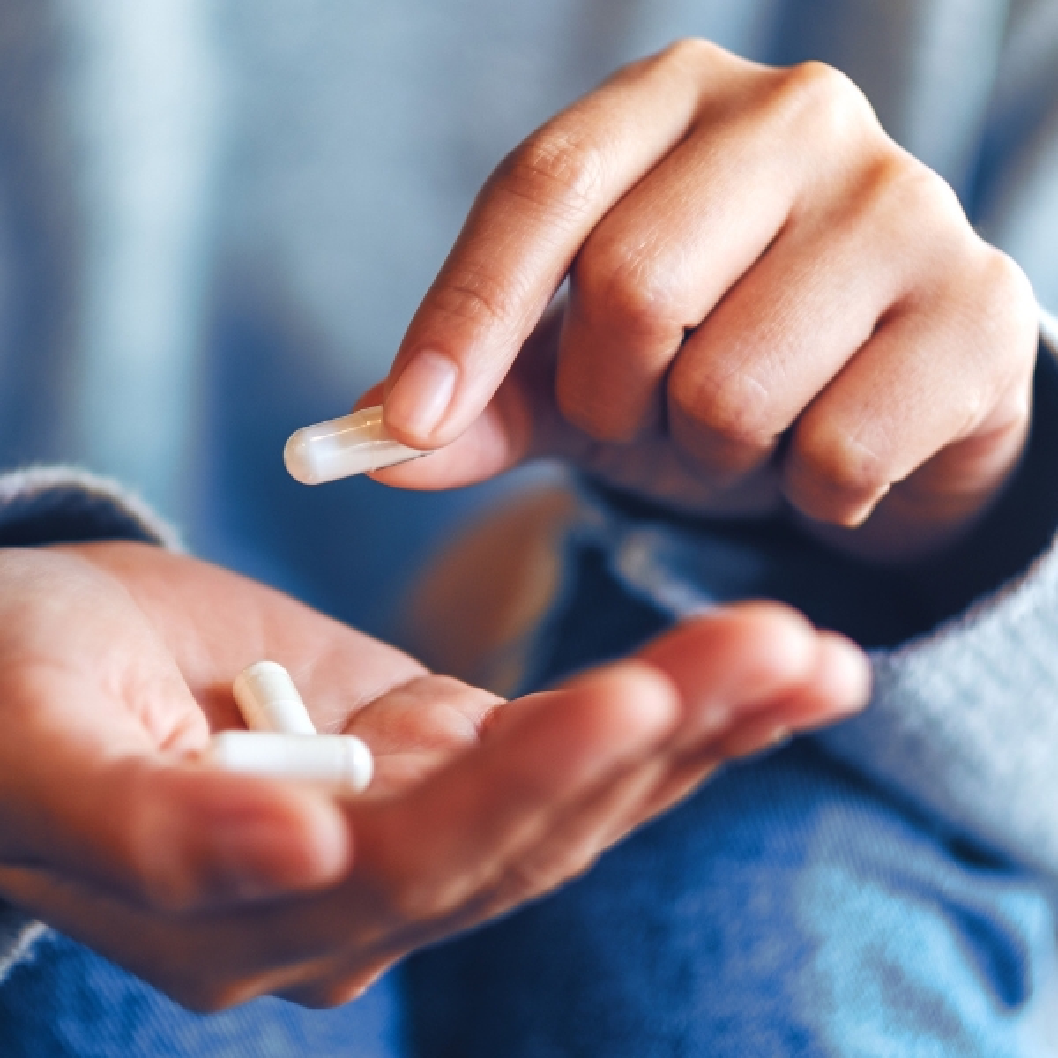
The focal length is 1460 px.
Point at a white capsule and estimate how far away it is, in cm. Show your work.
Position in the image: (297, 757)
Edge pixels: (210, 746), (374, 767)
Size in pixels = sqrt((374 - 210)^2 + (767 - 746)^2) = 165 px
Real size: about 2.1 cm
Distance = focal length * real size / size in pixels = 1460 * 2.1 / 165 = 18.6 cm
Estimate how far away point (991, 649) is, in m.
0.263
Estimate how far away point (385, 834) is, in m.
0.154
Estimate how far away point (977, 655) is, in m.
0.263
